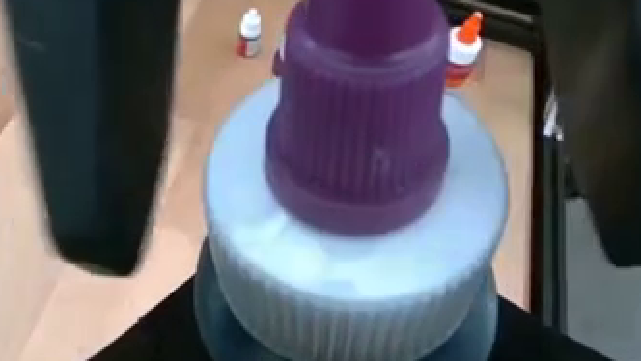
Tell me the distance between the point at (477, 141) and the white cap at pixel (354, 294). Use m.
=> About 0.021 m.
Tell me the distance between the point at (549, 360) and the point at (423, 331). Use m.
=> About 0.019 m.
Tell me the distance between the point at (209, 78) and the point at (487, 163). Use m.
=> About 0.498 m.
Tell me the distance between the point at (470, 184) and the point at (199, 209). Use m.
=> About 0.421 m.
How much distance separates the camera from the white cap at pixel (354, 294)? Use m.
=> The depth is 0.056 m.
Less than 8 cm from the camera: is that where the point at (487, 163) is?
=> Yes
